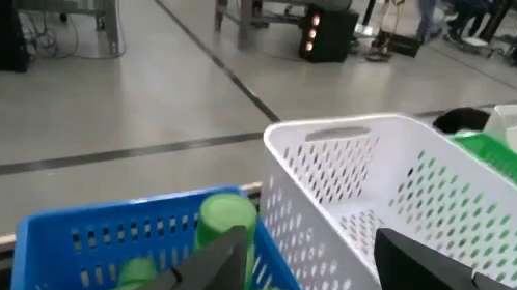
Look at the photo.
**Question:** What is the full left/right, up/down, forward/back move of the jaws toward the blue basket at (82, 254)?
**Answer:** left 11.2 centimetres, down 3.4 centimetres and forward 5.2 centimetres

